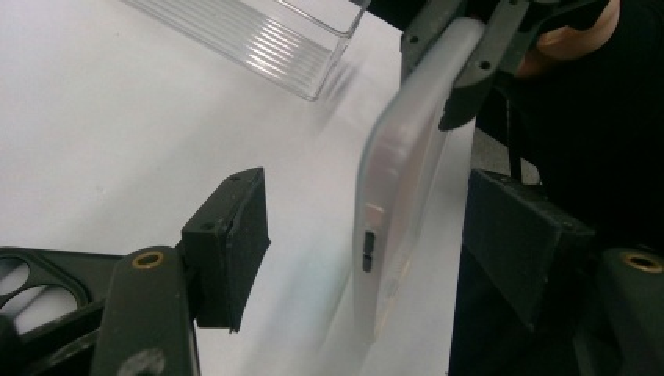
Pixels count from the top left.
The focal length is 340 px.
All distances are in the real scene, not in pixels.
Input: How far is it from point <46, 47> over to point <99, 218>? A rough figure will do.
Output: Approx. 0.15 m
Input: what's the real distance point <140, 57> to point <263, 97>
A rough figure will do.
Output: Approx. 0.10 m
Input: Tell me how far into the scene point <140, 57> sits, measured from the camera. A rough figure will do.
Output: Approx. 0.27 m
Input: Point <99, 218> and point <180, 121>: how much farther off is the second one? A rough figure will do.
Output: Approx. 0.06 m
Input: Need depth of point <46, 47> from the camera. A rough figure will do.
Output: Approx. 0.24 m
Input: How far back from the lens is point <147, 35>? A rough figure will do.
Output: Approx. 0.29 m
